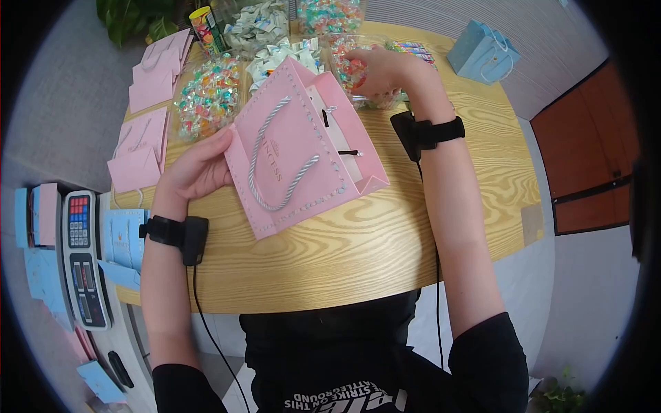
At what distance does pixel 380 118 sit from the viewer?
32.2 cm

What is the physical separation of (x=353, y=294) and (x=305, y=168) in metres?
0.205

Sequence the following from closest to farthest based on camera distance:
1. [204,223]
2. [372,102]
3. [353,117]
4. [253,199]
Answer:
1. [353,117]
2. [253,199]
3. [204,223]
4. [372,102]

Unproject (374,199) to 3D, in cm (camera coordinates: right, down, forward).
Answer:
(7.7, -1.2, 30.5)

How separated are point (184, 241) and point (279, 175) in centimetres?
17.7

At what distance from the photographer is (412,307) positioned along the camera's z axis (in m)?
0.417

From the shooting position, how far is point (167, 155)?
296mm

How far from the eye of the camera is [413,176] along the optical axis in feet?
1.027

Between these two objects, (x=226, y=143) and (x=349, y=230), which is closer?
(x=226, y=143)

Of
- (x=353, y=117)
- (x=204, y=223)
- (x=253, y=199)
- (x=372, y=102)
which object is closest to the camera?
(x=353, y=117)

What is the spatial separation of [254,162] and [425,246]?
0.269m

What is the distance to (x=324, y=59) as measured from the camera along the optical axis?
0.280 m

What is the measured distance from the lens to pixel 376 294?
0.285 meters

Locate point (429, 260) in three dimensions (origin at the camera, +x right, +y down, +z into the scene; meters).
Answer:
(0.168, 0.082, 0.295)

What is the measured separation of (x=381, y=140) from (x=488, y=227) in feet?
0.849

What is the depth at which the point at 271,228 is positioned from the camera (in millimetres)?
224

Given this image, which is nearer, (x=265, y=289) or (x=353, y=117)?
(x=353, y=117)

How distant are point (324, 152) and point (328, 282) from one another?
0.644ft

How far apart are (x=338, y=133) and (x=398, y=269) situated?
0.208 meters

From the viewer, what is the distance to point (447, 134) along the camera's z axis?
20.2 centimetres

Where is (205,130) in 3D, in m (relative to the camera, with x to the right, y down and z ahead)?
(-0.185, -0.122, 0.283)

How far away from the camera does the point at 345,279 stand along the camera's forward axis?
0.286 m
